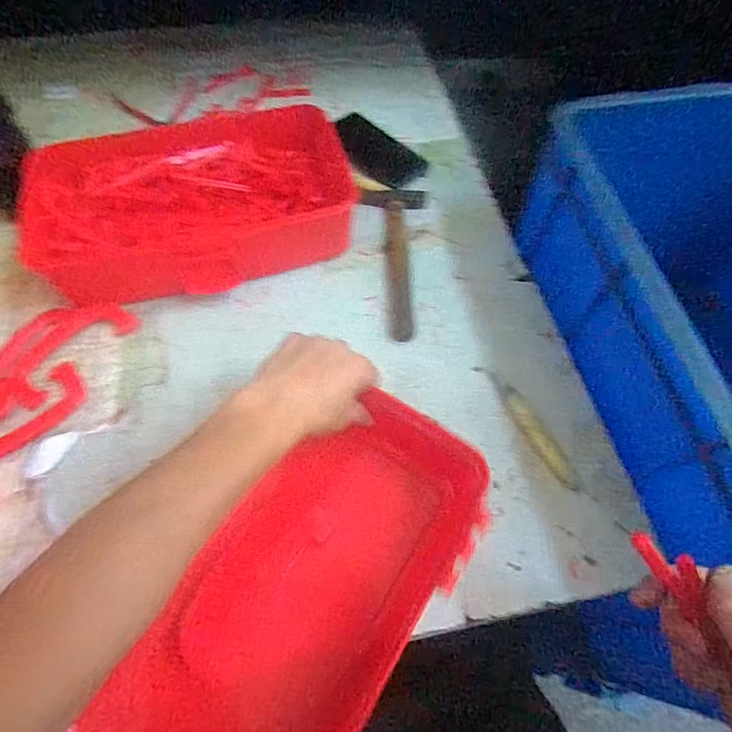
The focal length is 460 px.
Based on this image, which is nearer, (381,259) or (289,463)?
(289,463)

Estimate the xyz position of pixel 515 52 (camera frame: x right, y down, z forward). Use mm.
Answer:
(244, -511, 742)

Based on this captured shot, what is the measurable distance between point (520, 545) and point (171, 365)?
0.39m

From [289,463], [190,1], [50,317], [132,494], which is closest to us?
[132,494]

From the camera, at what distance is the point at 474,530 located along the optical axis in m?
0.34

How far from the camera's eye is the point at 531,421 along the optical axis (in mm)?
462

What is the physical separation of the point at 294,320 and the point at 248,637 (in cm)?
31.5

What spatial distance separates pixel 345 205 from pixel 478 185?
0.20m

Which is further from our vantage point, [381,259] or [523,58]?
[523,58]

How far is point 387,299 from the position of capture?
21.07 inches

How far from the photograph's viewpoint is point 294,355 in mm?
364

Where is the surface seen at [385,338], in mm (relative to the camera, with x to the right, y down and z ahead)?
(22, -31, 514)

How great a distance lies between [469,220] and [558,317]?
177mm

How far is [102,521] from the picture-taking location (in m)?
0.25

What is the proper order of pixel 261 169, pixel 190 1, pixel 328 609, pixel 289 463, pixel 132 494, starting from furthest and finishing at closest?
pixel 190 1
pixel 261 169
pixel 289 463
pixel 328 609
pixel 132 494

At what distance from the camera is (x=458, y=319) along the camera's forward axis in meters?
0.53

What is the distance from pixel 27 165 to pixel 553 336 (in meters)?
0.62

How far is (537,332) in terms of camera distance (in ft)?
1.73

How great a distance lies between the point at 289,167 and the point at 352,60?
1.188 ft

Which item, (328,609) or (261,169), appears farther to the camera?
(261,169)

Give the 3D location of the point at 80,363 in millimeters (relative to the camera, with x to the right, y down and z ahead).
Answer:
(-303, -3, 485)

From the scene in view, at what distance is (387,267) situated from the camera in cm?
55.4

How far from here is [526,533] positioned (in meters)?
0.41
